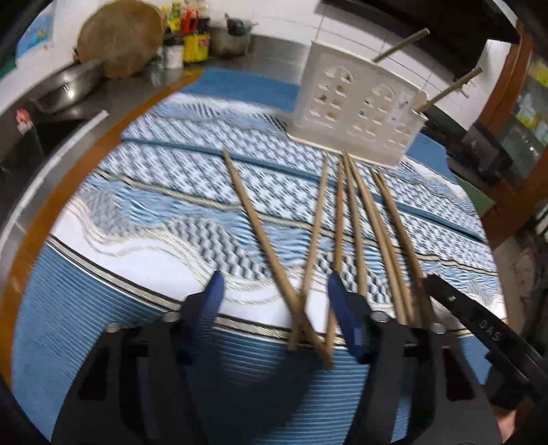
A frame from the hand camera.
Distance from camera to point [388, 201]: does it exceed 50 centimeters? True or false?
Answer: False
